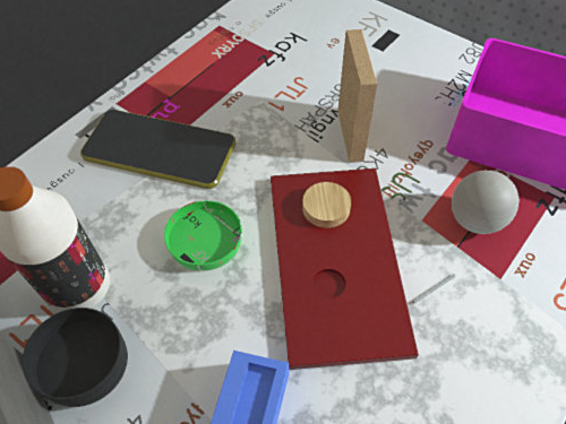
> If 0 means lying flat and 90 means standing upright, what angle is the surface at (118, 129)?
Around 0 degrees
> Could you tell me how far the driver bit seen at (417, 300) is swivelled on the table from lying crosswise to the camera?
Around 34 degrees
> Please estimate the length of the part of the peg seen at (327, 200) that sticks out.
Around 0.5 inches
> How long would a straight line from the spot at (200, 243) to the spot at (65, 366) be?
Around 6.4 inches
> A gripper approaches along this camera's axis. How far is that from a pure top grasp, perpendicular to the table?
Around 36 degrees
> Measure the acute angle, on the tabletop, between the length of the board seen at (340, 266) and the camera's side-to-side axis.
Around 85 degrees
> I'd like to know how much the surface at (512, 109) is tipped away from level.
Around 0 degrees
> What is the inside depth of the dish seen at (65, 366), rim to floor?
Around 0.9 inches
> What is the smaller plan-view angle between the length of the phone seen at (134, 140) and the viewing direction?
Around 73 degrees
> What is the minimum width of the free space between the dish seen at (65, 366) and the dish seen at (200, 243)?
Around 3.2 inches
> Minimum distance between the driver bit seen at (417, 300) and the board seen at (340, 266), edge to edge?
Around 0.3 inches
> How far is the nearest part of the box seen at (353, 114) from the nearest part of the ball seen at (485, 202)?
Around 3.9 inches
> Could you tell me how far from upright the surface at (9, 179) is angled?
Around 90 degrees
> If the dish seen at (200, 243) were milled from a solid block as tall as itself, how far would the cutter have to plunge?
Around 0.4 inches
